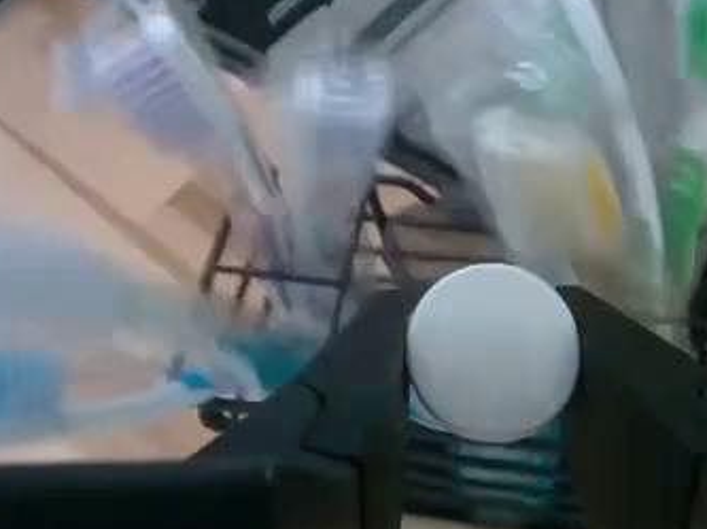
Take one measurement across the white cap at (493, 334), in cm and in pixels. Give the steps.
Actual size ≈ 2.3 cm
Opposite edges: (493, 264), (493, 442)
Size in the image = 442 - 264 = 178 px
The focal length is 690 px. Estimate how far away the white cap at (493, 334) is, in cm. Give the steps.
Distance from the camera = focal length · actual size / size in the image = 690 · 2.3 / 178 = 8.9 cm
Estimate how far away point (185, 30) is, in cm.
10.6
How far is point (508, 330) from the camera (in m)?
0.090
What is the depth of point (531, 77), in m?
0.117
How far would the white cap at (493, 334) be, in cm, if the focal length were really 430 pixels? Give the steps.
Distance from the camera = focal length · actual size / size in the image = 430 · 2.3 / 178 = 5.6 cm
